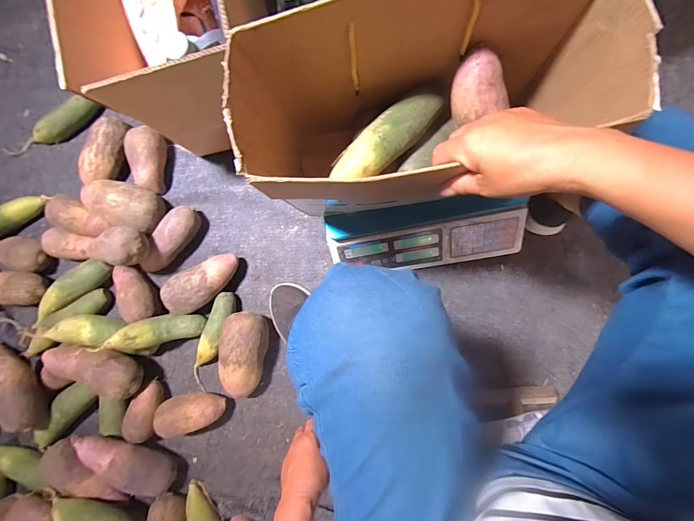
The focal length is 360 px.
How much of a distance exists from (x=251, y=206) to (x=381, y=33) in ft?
1.41

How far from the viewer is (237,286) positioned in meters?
0.72

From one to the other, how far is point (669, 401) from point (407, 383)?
0.24m

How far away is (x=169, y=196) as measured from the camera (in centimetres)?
73.8

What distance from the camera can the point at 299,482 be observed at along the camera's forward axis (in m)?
0.46

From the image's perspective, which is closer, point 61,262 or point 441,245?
point 441,245

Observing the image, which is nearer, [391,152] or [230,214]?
[391,152]

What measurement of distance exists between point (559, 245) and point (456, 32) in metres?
0.42

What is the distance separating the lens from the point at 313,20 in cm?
34.5

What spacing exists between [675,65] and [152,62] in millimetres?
913

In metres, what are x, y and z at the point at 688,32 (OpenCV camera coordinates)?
(0.606, -0.405, 0.632)

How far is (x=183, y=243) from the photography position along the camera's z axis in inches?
27.25

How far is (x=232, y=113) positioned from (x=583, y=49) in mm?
364

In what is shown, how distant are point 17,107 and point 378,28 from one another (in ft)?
2.92

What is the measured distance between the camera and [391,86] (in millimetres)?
476

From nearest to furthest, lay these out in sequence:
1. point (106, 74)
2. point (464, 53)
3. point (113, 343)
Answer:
point (464, 53)
point (106, 74)
point (113, 343)

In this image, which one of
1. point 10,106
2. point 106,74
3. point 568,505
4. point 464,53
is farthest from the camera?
point 10,106

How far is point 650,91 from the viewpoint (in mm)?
293

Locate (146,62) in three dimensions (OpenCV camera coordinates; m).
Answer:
(-0.335, -0.331, 0.594)

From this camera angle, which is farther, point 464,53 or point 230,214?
point 230,214

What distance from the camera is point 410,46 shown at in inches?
16.14

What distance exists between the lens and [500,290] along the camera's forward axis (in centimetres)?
65.4

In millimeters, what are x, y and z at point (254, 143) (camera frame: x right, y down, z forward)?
(-98, -124, 377)
